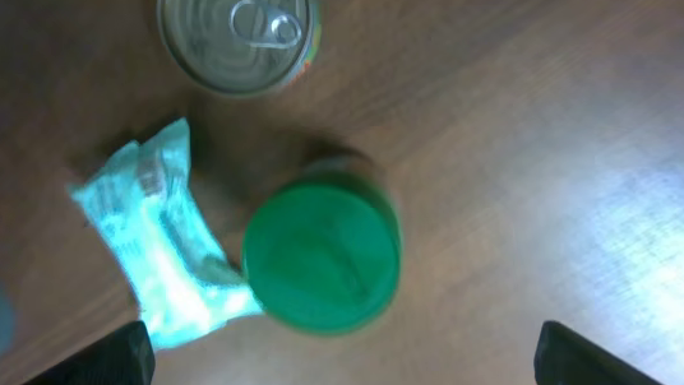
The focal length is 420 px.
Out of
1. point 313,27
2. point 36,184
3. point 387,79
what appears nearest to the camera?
point 313,27

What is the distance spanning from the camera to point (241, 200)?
25.4 centimetres

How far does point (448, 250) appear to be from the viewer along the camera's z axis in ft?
0.80

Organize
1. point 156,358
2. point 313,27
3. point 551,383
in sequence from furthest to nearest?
point 156,358
point 313,27
point 551,383

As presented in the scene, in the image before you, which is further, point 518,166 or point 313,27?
point 518,166

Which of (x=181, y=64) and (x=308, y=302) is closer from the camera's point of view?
(x=308, y=302)

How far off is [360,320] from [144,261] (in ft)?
0.41

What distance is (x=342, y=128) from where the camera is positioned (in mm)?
235

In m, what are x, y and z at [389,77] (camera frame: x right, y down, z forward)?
(0.026, -0.063, 0.225)

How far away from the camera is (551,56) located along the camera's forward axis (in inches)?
8.36

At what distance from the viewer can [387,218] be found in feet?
0.53

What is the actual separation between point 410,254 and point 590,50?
0.14 metres

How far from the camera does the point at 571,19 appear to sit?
0.679 feet

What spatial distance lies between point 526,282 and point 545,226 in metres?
0.04

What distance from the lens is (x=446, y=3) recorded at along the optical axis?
213mm

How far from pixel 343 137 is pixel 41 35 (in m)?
0.19

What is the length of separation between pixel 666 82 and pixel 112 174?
0.29 meters

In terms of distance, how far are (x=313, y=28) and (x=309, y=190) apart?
0.274 ft

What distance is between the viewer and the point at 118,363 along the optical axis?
81mm

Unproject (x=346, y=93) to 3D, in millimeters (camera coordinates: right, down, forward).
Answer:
(3, -55, 230)

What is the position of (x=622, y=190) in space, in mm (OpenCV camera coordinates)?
(154, -1, 224)

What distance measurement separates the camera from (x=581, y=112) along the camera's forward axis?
0.712ft
